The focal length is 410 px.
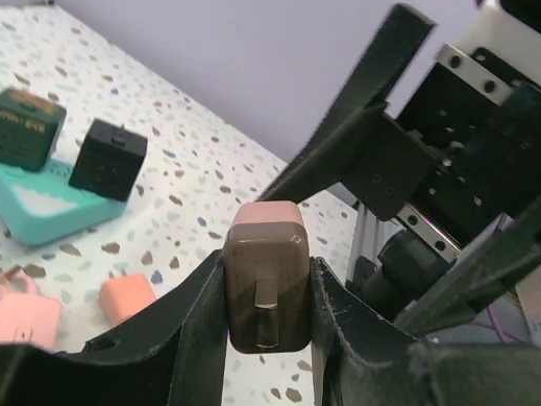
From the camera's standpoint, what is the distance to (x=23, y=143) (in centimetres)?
38.8

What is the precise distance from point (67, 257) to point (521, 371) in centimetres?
43.2

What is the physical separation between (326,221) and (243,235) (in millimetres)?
594

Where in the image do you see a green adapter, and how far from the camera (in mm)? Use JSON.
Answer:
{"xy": [20, 126], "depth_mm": 381}

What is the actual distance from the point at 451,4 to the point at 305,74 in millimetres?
271

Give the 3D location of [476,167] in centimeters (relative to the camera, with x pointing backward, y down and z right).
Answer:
(-18.6, -1.7, 9.7)

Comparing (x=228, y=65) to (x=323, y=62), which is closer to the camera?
(x=323, y=62)

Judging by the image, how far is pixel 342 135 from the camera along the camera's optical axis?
18.5 centimetres

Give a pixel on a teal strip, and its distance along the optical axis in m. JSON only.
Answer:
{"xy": [35, 207], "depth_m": 0.366}

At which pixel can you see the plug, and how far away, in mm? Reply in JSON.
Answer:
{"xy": [268, 285], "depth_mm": 123}

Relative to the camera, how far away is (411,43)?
17.5cm

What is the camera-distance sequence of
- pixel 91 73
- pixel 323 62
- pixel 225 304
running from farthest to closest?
pixel 323 62 > pixel 91 73 > pixel 225 304

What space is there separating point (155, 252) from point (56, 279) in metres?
0.108

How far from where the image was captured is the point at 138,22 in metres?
0.800

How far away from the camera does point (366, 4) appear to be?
2.217 feet

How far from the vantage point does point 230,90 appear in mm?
805

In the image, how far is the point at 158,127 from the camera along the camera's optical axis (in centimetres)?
65.9

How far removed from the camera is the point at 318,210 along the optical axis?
0.728 m

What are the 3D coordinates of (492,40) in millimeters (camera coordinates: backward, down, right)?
(-180, -76, 103)

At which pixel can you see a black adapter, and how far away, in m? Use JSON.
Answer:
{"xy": [108, 158], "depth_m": 0.410}

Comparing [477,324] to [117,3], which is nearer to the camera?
[477,324]
